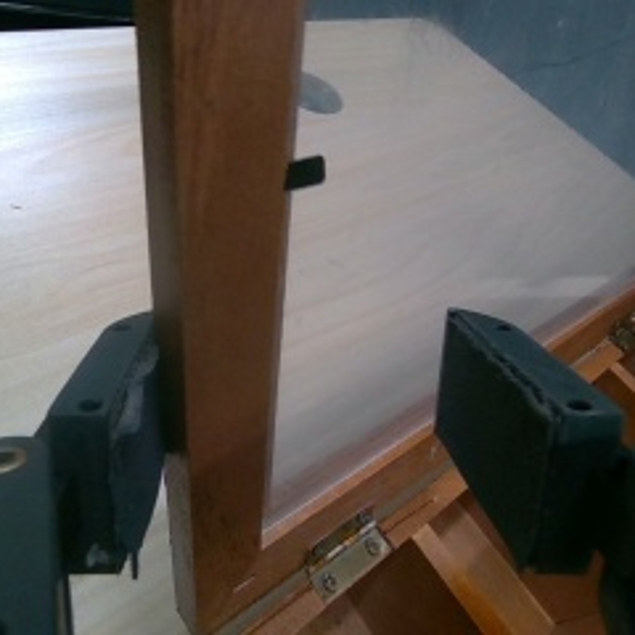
**Measure the width of the metal hinge near <355, 549> from the image.**
11 mm

**Work out how far the metal hinge near <355, 549> is from the camera's viewpoint.**
141 mm

